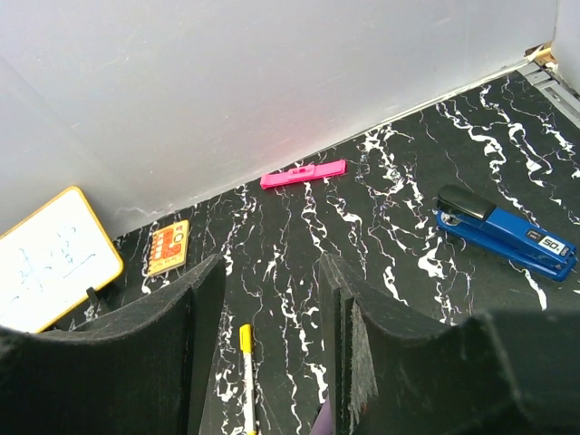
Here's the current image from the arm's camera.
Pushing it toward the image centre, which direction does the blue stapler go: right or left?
left

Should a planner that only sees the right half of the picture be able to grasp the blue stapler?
yes

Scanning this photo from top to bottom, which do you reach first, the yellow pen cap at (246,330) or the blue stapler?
the blue stapler

